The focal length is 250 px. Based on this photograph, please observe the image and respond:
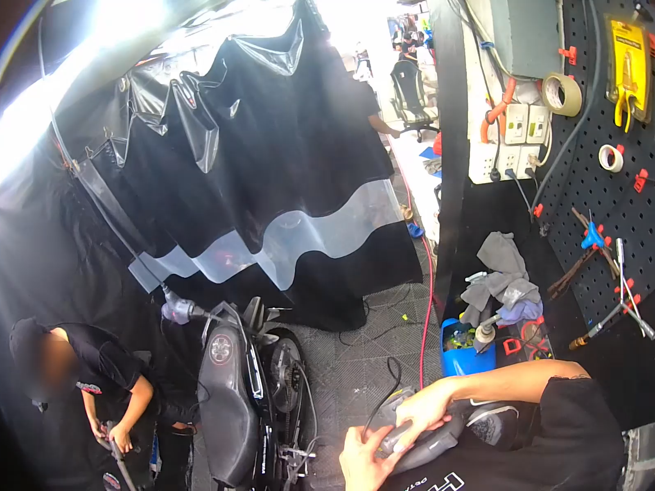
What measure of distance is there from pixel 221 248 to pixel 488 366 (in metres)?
2.153

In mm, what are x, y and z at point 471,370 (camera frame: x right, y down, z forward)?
(692, 624, 979)

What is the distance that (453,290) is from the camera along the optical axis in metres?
1.109

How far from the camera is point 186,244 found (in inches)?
45.89

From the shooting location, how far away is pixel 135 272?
1297 mm

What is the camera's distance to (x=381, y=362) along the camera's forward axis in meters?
1.478

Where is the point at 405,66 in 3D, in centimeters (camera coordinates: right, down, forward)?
(101.7, -247.8, 269.1)

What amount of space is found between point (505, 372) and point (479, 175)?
54.3 centimetres

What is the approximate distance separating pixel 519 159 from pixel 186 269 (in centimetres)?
182.2

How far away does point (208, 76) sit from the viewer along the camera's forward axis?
61.6 centimetres

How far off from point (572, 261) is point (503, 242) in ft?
1.149

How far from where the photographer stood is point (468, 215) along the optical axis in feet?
2.494

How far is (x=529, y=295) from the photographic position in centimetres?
61.1

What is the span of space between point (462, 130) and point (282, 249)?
97.8 centimetres

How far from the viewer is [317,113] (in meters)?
0.739

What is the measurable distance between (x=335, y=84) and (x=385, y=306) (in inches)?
58.65

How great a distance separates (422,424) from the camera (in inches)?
11.36

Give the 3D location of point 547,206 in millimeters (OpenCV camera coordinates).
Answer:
(634, -113, 515)
